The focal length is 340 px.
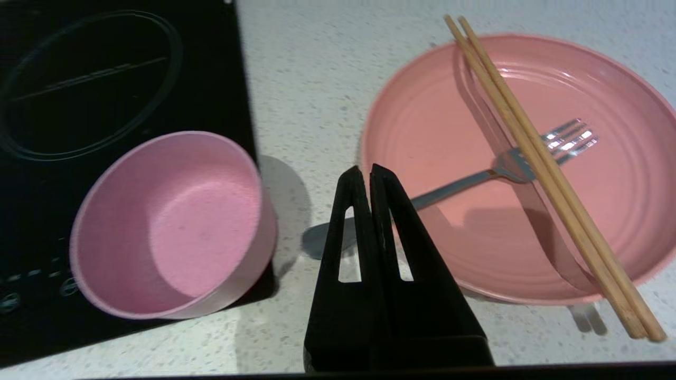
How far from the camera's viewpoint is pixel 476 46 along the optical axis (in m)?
0.251

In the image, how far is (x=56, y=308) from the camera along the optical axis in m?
0.239

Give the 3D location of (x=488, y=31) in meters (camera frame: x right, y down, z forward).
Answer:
(0.137, -0.149, 0.301)

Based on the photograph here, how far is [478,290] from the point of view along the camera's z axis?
0.607ft

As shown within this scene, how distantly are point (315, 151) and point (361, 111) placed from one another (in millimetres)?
52

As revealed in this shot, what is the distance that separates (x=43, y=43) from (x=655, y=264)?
568mm

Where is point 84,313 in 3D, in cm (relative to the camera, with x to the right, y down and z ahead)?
(-17.2, 7.9, 23.4)

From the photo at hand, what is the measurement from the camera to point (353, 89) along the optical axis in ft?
0.946

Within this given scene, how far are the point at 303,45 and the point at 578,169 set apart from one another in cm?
24.7

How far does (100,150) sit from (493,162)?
12.56 inches

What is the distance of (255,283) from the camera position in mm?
224

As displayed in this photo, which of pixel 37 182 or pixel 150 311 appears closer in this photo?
pixel 150 311

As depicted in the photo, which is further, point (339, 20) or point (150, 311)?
point (339, 20)

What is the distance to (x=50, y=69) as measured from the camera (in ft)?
1.155

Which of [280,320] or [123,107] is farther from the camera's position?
[123,107]

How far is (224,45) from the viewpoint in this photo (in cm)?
33.3

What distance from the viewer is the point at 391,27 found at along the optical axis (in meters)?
0.316
